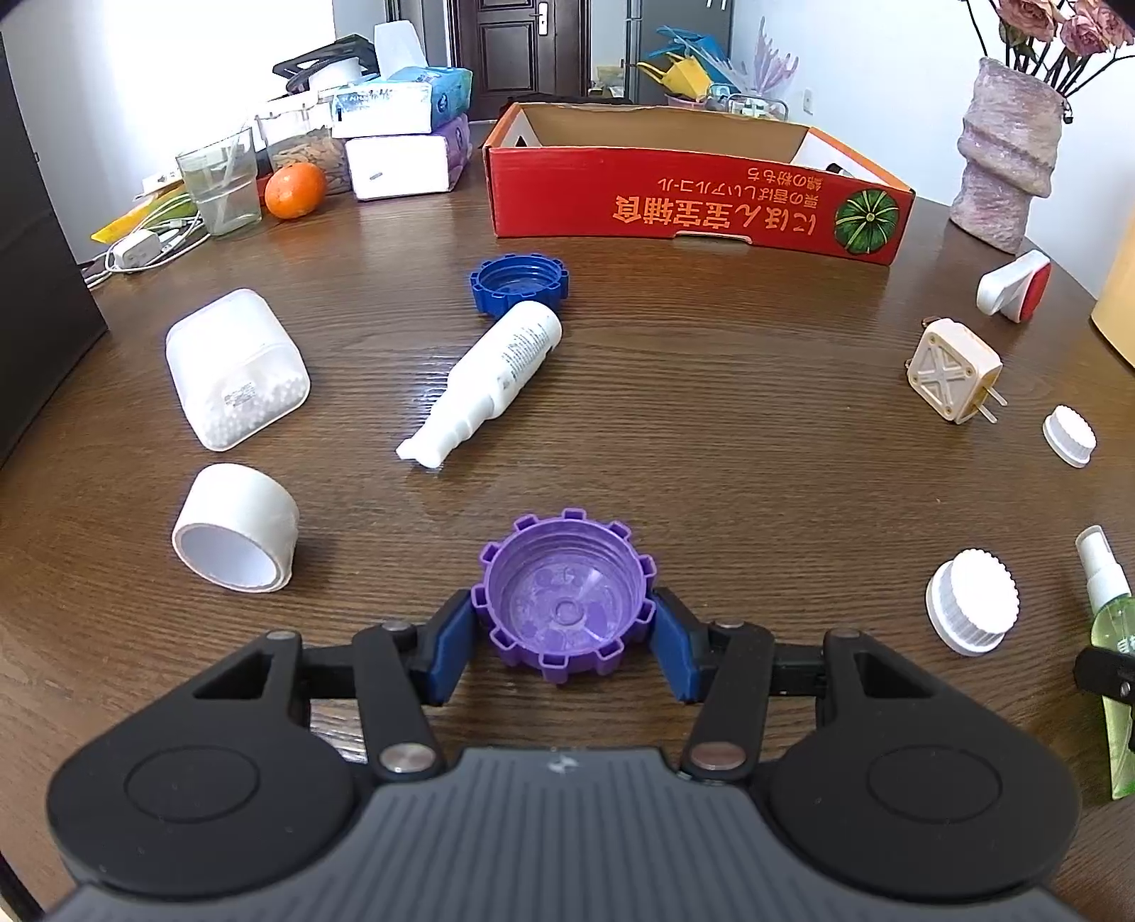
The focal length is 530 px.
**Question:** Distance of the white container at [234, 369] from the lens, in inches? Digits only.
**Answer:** 8.3

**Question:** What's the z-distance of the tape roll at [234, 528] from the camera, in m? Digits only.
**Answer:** 0.145

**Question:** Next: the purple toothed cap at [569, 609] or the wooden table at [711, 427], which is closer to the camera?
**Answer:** purple toothed cap

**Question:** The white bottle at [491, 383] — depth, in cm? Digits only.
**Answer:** 21.4

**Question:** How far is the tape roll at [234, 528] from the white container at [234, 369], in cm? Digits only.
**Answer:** 10.5

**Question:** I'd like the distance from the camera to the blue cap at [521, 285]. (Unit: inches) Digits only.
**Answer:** 11.5

